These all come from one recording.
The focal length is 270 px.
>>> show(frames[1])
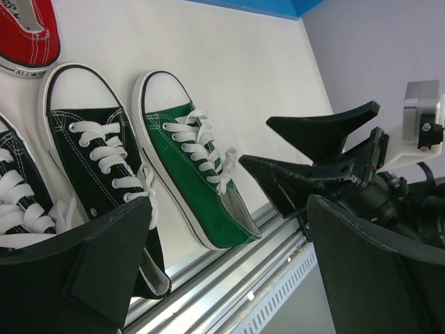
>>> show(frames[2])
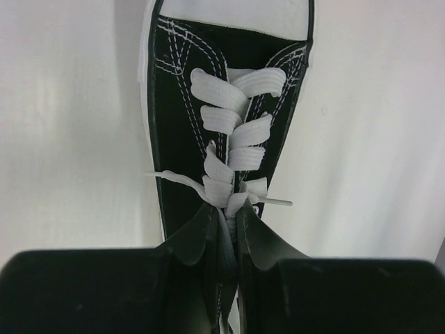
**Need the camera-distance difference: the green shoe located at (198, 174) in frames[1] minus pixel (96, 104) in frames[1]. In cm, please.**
approx. 6.5 centimeters

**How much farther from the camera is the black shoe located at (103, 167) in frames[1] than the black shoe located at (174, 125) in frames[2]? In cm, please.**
9.3 centimeters

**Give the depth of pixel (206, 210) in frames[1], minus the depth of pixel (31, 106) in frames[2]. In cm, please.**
20.9 centimeters

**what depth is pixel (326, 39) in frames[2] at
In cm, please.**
approx. 22.0 centimeters

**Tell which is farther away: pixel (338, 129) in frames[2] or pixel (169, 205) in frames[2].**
pixel (338, 129) in frames[2]

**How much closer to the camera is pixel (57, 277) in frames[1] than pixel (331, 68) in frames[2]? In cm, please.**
16.1 centimeters

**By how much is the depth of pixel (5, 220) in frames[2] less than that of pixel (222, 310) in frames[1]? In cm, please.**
22.7 centimeters

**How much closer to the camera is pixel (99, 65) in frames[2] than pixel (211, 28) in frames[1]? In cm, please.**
33.2 centimeters

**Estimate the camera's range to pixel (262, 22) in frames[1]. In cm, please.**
approx. 60.9 centimeters

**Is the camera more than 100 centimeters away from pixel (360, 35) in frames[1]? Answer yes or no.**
no

